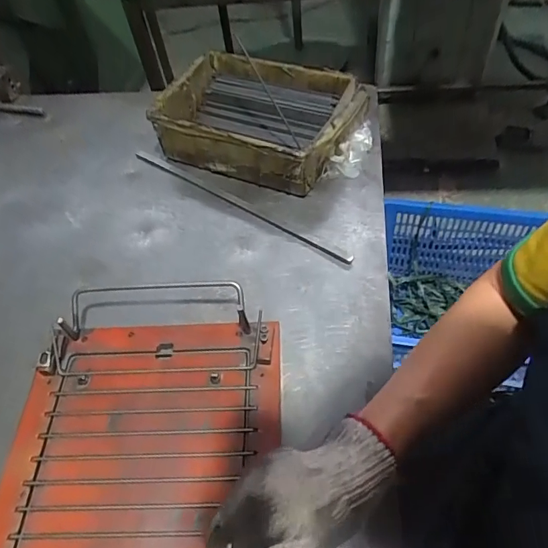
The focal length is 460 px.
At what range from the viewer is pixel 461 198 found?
1.51 metres

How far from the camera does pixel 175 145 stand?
2.097 feet

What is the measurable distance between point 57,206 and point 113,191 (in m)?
0.08

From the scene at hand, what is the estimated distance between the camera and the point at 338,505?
0.961 feet

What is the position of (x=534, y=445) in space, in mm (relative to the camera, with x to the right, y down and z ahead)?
(174, 114, 305)

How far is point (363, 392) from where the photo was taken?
44.2cm

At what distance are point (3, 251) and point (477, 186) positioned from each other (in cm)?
146.8

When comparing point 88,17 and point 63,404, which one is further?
point 88,17

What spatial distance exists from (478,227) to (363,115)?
0.64m

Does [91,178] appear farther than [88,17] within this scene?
No

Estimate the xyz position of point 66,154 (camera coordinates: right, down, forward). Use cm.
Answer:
(-31.8, -18.3, 70.4)

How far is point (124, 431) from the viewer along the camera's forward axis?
0.42 metres

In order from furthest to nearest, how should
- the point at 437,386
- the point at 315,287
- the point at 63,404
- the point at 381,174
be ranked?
the point at 381,174, the point at 315,287, the point at 63,404, the point at 437,386

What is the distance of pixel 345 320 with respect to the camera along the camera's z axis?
48.9cm

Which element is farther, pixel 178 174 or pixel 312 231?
pixel 178 174

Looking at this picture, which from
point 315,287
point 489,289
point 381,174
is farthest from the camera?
point 381,174

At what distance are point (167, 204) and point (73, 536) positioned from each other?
0.39 metres

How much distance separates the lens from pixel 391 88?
1.74 metres

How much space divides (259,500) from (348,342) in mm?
220

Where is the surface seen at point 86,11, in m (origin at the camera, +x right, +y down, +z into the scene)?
(-0.746, -1.045, 1.828)

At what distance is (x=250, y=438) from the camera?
40.9 centimetres

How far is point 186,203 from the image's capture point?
0.62 m

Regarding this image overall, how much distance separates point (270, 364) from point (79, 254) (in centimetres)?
28.4
